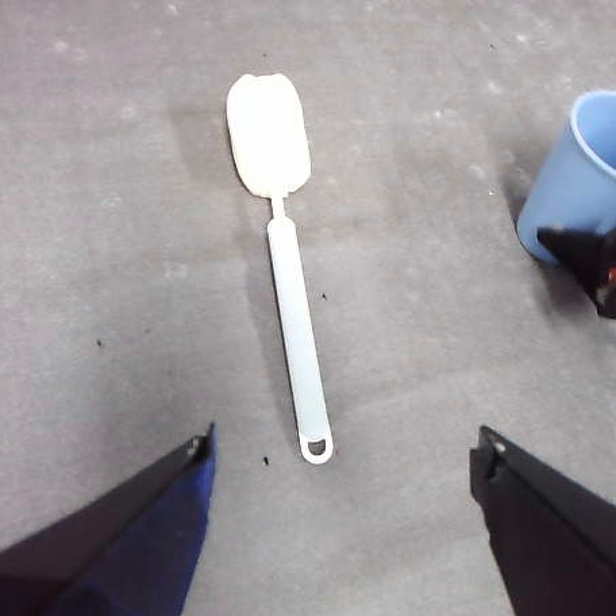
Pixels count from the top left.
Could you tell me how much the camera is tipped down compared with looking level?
Approximately 58 deg.
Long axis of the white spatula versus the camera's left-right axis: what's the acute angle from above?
Approximately 75 deg.
